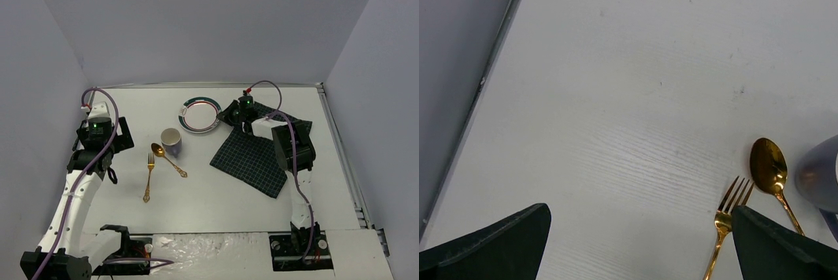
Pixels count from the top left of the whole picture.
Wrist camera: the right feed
(1) Is the spoon near (771, 170) to the gripper's left or to its right?
Options: right | left
Solution: right
(2) I need to know whether the fork near (714, 263) is less than 0.1 metres from the hand's fingertips.
Options: No | Yes
Solution: No
(3) How much farther forward along the approach axis is the spoon near (771, 170) than the fingertips?
Options: 0.269 metres | 0.552 metres | 0.131 metres | 0.064 metres
Solution: 0.131 metres
